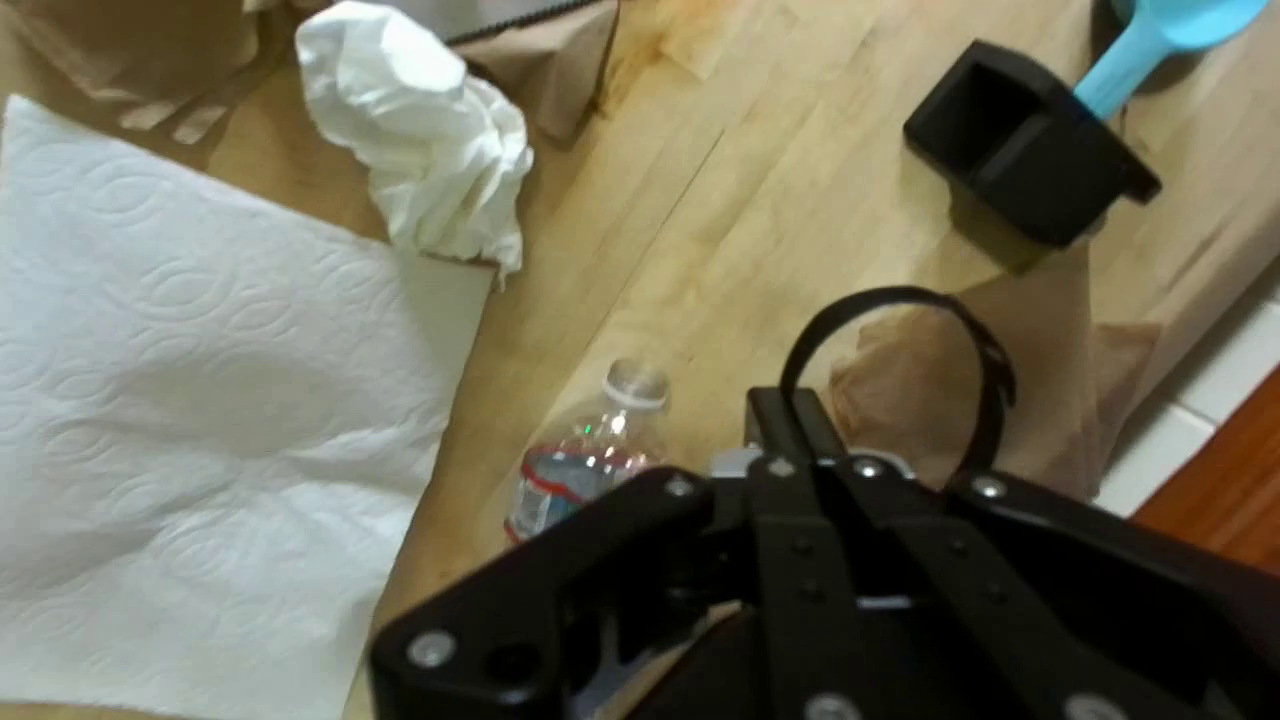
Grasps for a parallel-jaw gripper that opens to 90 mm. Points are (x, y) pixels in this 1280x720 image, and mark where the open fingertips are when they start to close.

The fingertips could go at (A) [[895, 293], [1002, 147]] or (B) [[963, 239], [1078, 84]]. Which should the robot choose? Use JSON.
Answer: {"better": "B", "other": "finger_hits_object"}

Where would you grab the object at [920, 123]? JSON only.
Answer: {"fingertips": [[947, 240], [1088, 73]]}

